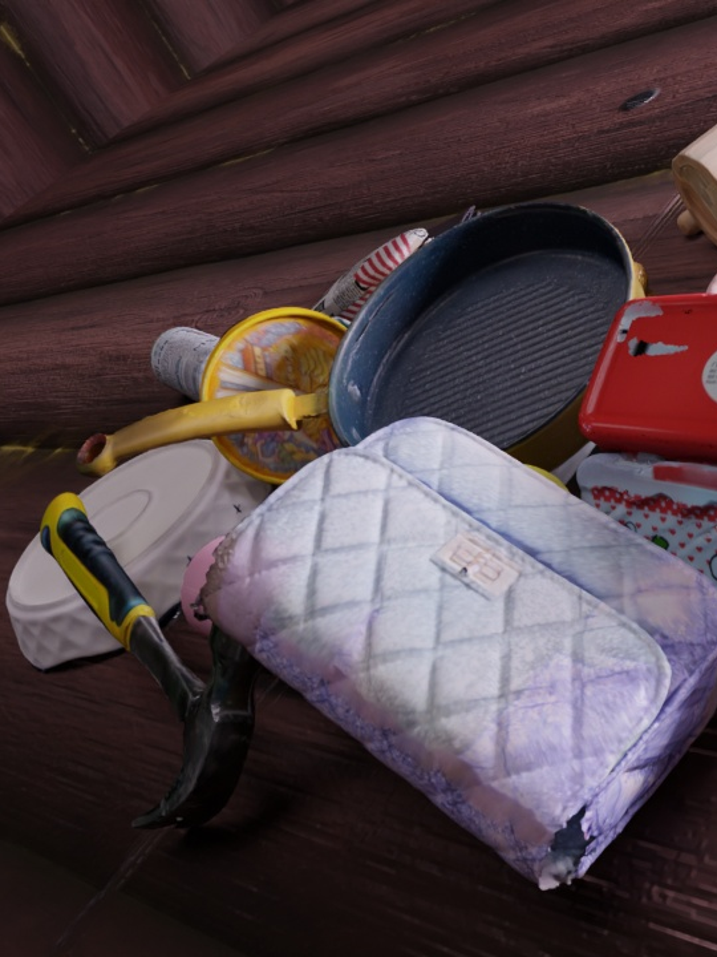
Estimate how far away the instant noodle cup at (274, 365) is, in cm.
85.6
